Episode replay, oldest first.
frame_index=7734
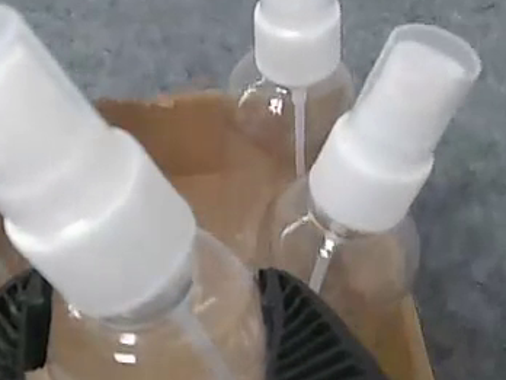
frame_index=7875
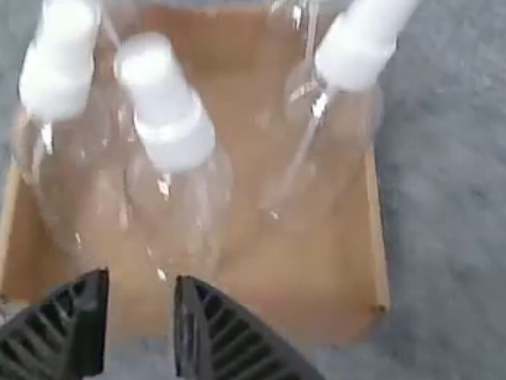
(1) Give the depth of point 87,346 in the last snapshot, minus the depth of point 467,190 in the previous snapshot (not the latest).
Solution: -211 mm
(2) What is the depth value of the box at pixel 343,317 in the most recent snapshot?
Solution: 336 mm
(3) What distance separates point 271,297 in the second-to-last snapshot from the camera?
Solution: 124 mm
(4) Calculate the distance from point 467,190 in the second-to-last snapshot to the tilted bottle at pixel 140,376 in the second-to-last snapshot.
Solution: 244 mm
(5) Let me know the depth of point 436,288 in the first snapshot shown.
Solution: 299 mm
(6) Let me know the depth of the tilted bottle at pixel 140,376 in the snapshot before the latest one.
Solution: 119 mm
